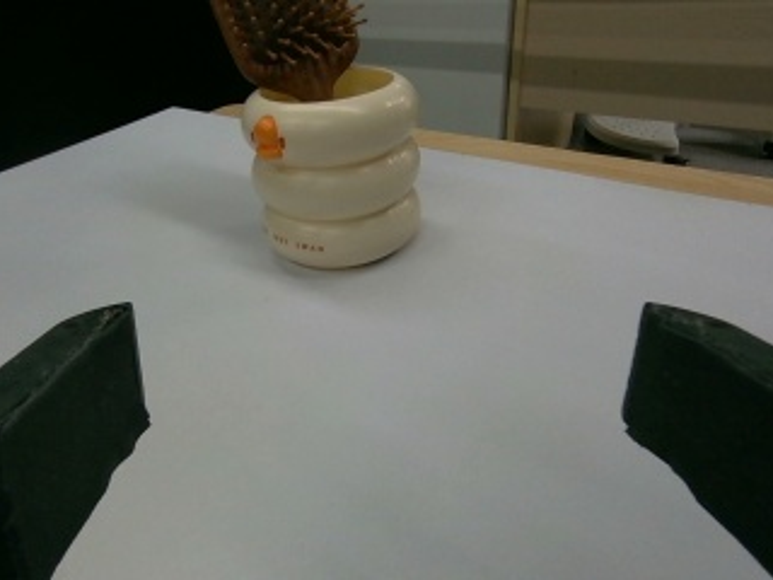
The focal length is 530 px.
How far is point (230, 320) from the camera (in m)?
0.290
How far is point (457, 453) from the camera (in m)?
0.204
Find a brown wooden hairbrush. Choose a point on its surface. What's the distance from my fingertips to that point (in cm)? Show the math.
Where the fingertips would meet: at (376, 320), depth ≈ 11.2 cm
Brown wooden hairbrush: at (291, 37), depth ≈ 29.0 cm
Forward = object depth − fingertip depth = 29.0 − 11.2 = 17.8 cm
Right of the fingertips ≈ -3.3 cm
Down from the fingertips ≈ -14.6 cm
Distance = √(forward² + right² + down²) = √(17.8² + (-3.3)² + (-14.6)²) = 23.3 cm
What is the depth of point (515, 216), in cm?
35.2
